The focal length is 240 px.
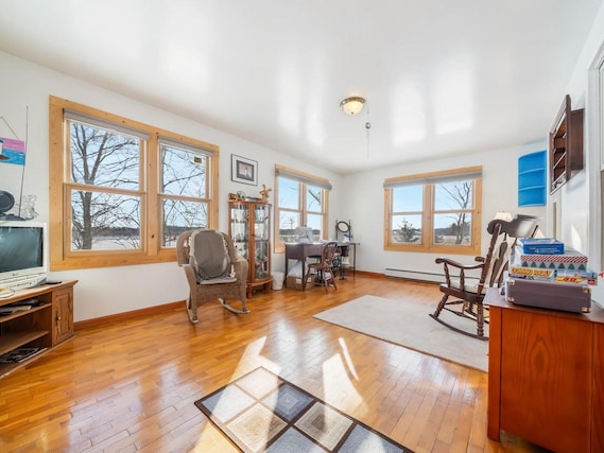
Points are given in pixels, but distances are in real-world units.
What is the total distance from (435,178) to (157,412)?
5338 millimetres

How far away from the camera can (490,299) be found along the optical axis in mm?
1288

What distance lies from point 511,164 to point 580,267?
13.5 ft

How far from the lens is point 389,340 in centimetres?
236

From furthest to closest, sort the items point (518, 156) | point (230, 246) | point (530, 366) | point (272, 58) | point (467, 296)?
1. point (518, 156)
2. point (230, 246)
3. point (467, 296)
4. point (272, 58)
5. point (530, 366)

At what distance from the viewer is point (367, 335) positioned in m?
2.46

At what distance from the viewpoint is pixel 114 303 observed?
265 cm

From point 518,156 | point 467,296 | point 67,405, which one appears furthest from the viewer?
point 518,156

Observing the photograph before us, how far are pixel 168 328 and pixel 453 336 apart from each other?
115 inches

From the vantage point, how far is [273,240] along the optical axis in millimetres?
4575

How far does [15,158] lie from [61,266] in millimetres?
1048

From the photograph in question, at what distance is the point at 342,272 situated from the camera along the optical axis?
5534 mm

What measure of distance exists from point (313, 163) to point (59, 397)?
496 cm

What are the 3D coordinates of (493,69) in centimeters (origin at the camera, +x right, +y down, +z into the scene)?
(173, -142, 226)

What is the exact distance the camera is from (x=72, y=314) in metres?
2.23

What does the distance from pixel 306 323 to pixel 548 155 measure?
3.77 meters

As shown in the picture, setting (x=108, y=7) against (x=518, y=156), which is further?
(x=518, y=156)

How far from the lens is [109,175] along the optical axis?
2.71 metres

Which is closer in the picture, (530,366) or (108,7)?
(530,366)

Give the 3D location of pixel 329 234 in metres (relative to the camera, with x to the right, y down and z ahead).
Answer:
(0.66, 0.21, 6.01)

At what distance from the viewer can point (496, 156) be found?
4416mm

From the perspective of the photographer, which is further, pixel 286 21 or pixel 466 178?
pixel 466 178

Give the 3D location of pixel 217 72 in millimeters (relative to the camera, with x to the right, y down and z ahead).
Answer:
(-819, -1474, 2306)
